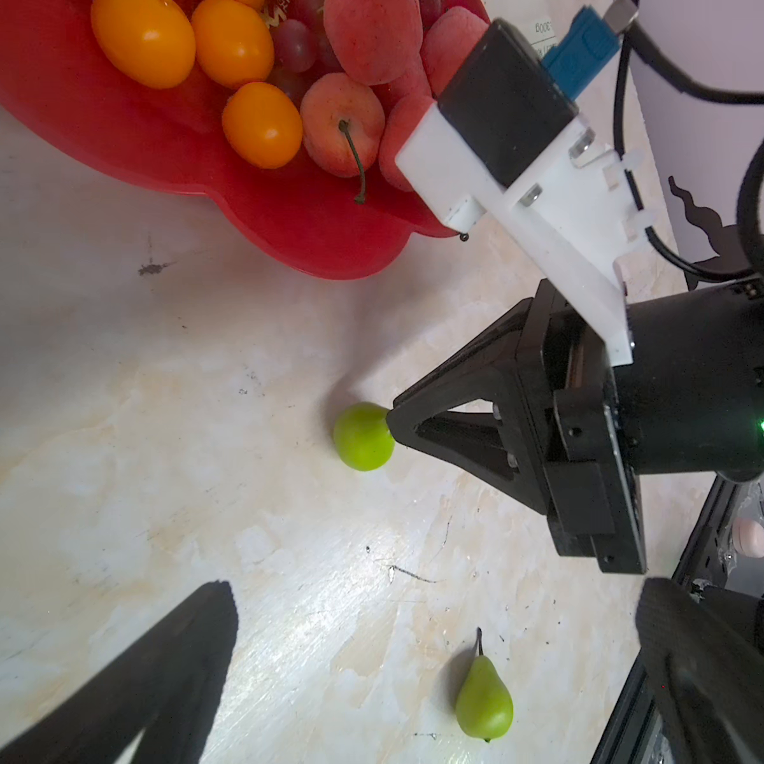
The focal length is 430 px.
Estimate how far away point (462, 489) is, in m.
0.27
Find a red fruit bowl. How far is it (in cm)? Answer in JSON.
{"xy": [148, 136], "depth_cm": 15.6}
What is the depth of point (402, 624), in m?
0.23
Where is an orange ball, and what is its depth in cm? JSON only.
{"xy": [263, 125], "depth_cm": 18.1}
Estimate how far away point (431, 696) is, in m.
0.24
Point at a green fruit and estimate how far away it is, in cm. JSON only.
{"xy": [365, 441], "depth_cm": 20.3}
